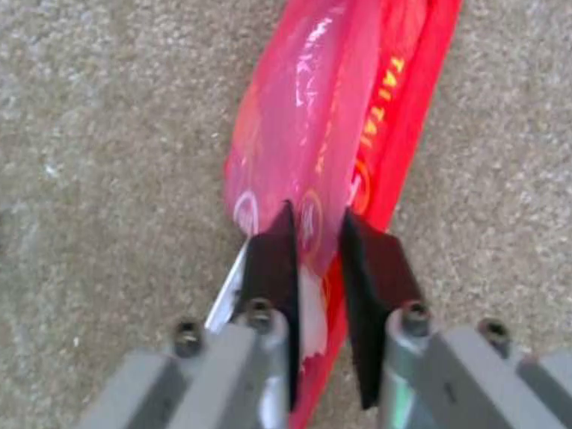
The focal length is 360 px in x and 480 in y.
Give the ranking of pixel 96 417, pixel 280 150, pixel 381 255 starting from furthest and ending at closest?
1. pixel 280 150
2. pixel 381 255
3. pixel 96 417

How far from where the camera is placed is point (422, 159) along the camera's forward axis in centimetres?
16.7

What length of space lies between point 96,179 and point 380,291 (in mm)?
132

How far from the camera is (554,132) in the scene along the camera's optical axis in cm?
16.8

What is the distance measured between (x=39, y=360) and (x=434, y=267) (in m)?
0.183

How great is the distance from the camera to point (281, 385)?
0.082 meters

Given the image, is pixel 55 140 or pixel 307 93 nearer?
pixel 307 93

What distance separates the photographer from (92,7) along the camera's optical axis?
164 mm

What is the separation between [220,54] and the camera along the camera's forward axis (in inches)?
6.52

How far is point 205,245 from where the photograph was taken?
0.165 metres

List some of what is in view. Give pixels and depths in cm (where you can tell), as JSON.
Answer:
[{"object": "carpet", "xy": [79, 77], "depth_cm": 16.4}, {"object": "long red wrapper", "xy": [348, 107]}]

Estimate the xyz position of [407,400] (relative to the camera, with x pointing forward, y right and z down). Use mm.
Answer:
(86, 29, 33)

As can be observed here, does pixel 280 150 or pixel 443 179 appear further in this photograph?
pixel 443 179

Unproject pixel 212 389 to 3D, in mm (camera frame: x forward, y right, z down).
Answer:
(63, -13, 23)

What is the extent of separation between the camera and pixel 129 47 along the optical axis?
0.164 m

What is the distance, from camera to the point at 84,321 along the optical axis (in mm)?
164

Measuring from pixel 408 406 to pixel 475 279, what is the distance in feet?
0.333

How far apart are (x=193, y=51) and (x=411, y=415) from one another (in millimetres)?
140
